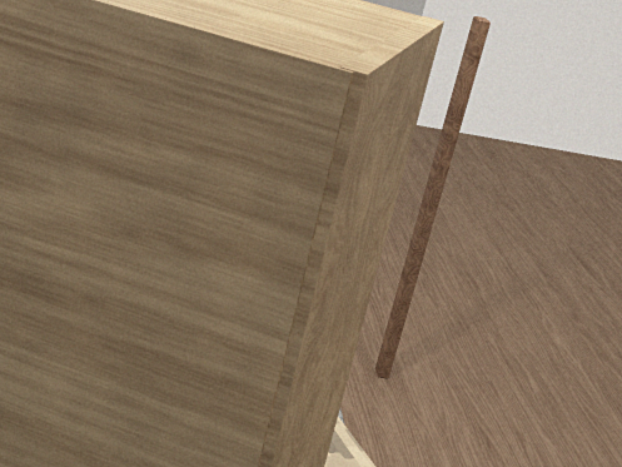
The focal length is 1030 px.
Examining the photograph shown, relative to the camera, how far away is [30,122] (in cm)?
58.1

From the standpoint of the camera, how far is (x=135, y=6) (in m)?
0.552

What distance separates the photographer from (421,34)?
0.653 meters

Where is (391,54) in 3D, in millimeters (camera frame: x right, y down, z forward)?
(45, -100, 576)

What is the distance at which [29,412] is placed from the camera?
2.121 feet

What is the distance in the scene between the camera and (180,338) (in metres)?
0.596

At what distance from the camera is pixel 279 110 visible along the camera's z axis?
0.534m

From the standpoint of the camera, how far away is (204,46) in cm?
53.6

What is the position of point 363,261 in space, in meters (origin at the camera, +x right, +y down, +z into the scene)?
(0.036, 0.019, 0.706)

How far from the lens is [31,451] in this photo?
65.6cm

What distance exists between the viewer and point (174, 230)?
575mm
